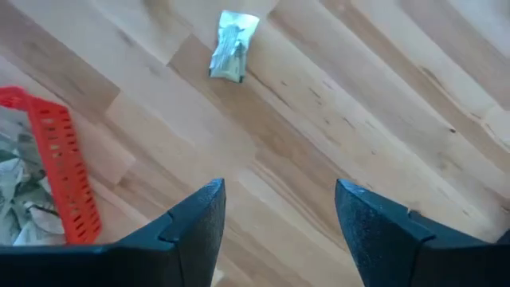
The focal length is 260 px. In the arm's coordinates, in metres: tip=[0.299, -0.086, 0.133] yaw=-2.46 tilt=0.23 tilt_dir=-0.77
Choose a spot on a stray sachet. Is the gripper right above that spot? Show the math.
Stray sachet: pixel (237, 24)
Going straight down, the gripper lands at: (273, 144)
Gap right in the image ~ -0.034 m
Gap up in the image ~ 0.111 m
Image right, in the arm's axes = (cos(yaw), sin(yaw)) = (cos(-2.46), sin(-2.46)) = (-0.777, -0.630)
Image up, in the arm's axes = (-sin(yaw), cos(yaw)) = (0.630, -0.777)
Move = gap right * image right + gap up * image up = -0.034 * (-0.777, -0.630) + 0.111 * (0.630, -0.777) = (0.096, -0.065) m
New position = tip + move = (0.299, -0.086) + (0.096, -0.065) = (0.395, -0.151) m
Distance to move = sqrt(0.096**2 + (-0.065)**2) = 0.116 m
Lined up (within 0.02 m)? 0.116 >= 0.02, so no
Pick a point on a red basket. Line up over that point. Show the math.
Red basket: pixel (49, 115)
Going straight down, the gripper lands at: (273, 144)
Gap right in the image ~ -0.186 m
Gap up in the image ~ 0.030 m
Image right, in the arm's axes = (cos(yaw), sin(yaw)) = (cos(-2.46), sin(-2.46)) = (-0.777, -0.630)
Image up, in the arm's axes = (-sin(yaw), cos(yaw)) = (0.630, -0.777)
Move = gap right * image right + gap up * image up = -0.186 * (-0.777, -0.630) + 0.030 * (0.630, -0.777) = (0.163, 0.094) m
New position = tip + move = (0.299, -0.086) + (0.163, 0.094) = (0.462, 0.008) m
Distance to move = sqrt(0.163**2 + 0.094**2) = 0.188 m
Lined up to begin with (within 0.02 m)? 0.188 >= 0.02, so no
